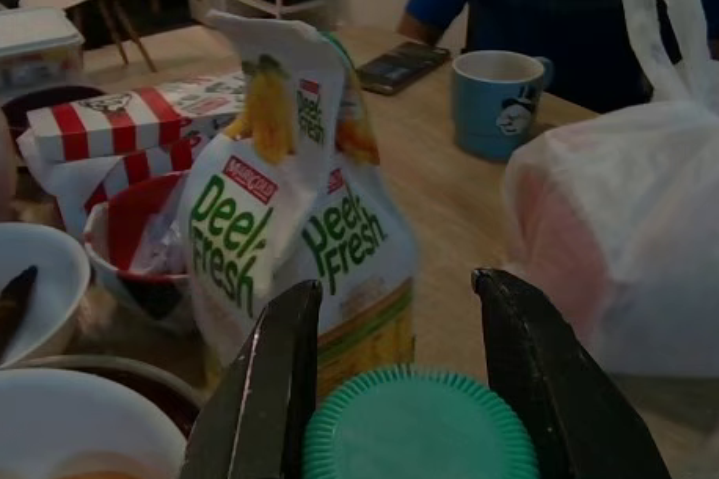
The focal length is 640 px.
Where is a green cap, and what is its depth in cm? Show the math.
Location: (421, 462)
Opposite edges: (303, 468), (537, 468)
Size in pixels = 537 − 303 = 234 px
True size ≈ 2.6 cm
Depth = focal length × true size / size in pixels = 640 × 2.6 / 234 = 7.1 cm
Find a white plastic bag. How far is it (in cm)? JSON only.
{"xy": [672, 225], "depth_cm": 29.0}
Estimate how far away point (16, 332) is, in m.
0.336
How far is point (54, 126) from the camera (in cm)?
39.6
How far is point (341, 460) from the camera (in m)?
0.069
